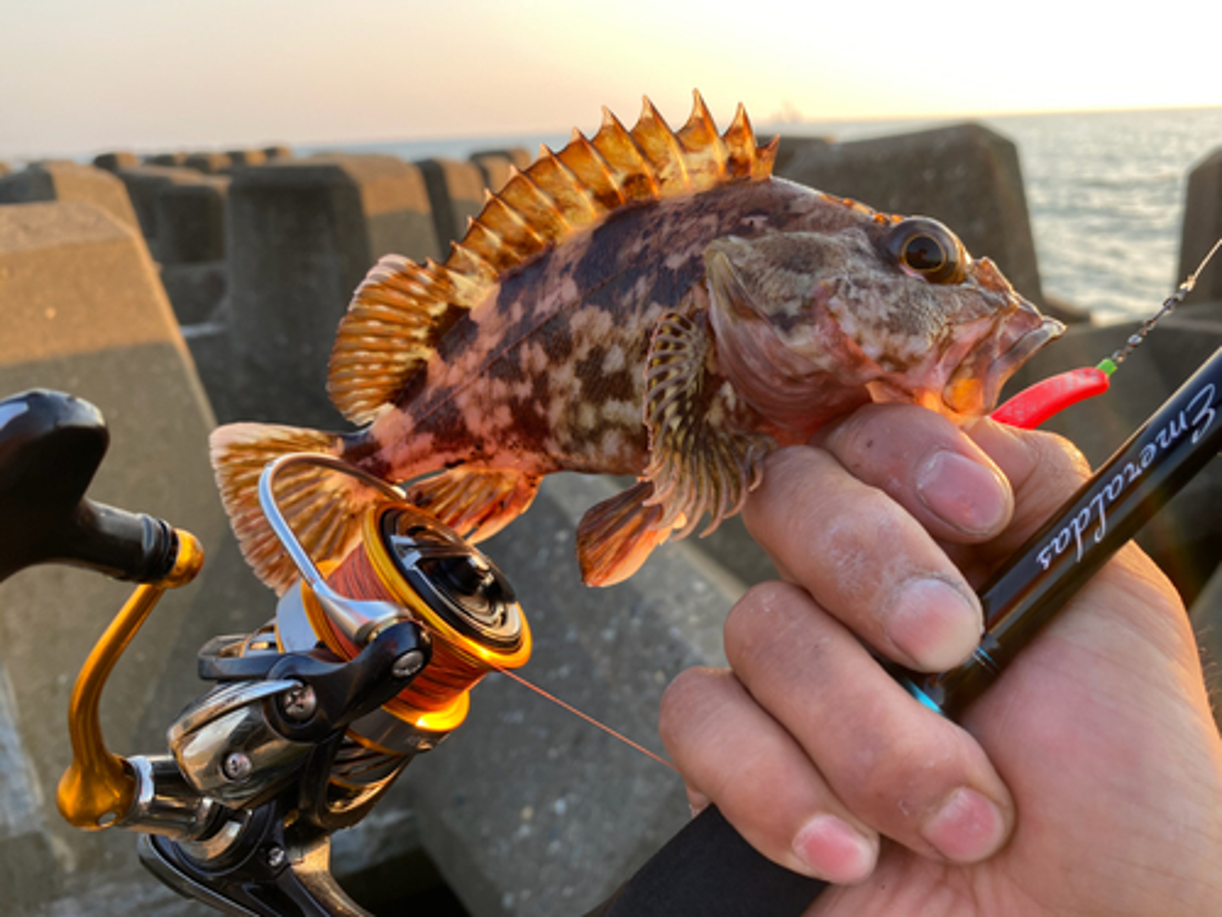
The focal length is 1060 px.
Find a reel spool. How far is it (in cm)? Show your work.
Position in the image: (424, 597)
Edges: (392, 776), (421, 512)
Apparent span = √((421 − 392)² + (776 − 512)²) = 266 px
Real span ≈ 4.8 cm
Depth = focal length × real span / apparent span = 1060 × 4.8 / 266 = 19.1 cm
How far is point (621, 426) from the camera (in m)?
0.200
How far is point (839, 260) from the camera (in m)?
0.185
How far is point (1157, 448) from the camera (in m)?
0.159
